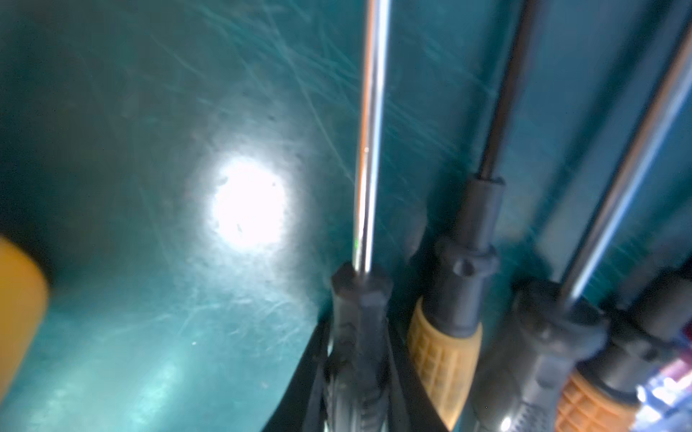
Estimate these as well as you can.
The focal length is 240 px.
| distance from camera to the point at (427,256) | 3.1 inches |
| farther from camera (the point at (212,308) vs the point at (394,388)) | the point at (212,308) |
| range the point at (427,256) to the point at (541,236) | 1.4 inches |
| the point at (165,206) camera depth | 2.8 inches |
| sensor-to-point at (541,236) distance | 2.9 inches |
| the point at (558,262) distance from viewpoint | 3.1 inches |
